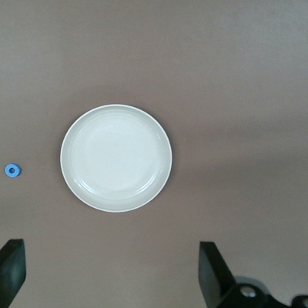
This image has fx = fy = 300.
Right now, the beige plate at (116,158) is 39.0 cm from the gripper tips.
